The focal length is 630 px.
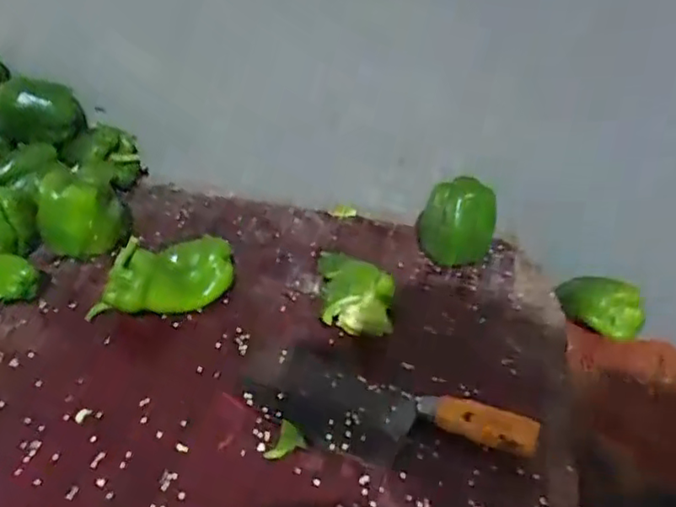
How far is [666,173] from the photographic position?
456mm

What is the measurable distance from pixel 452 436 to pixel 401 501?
0.234 feet

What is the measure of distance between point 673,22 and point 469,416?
342mm

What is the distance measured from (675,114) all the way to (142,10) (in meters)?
0.710

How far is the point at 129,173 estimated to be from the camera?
0.819 meters

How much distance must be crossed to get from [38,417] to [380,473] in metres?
0.292

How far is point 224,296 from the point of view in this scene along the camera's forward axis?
0.670 m

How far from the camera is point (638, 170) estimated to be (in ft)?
1.476

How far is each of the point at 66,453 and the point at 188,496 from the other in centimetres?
11.2

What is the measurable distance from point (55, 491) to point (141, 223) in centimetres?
37.4

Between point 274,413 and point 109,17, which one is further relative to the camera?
point 109,17

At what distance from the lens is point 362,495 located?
1.596 ft

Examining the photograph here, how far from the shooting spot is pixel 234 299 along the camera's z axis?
673 mm

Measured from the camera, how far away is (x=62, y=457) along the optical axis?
0.502 meters

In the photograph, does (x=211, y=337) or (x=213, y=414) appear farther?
(x=211, y=337)

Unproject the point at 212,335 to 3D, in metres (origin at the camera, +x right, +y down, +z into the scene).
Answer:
(-0.124, 0.081, 0.625)

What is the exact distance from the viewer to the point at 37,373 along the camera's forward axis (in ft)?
1.886

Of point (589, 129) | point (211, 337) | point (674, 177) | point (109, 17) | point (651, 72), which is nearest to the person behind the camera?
point (651, 72)

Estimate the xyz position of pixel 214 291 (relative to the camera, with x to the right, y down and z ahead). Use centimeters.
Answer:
(-12.7, 3.9, 64.8)

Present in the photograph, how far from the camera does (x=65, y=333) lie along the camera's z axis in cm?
61.1

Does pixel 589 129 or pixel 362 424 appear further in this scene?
pixel 362 424

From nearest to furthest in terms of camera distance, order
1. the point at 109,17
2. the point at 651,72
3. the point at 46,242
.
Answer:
the point at 651,72 < the point at 46,242 < the point at 109,17

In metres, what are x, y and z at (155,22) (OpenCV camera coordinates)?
(-0.249, -0.315, 0.861)
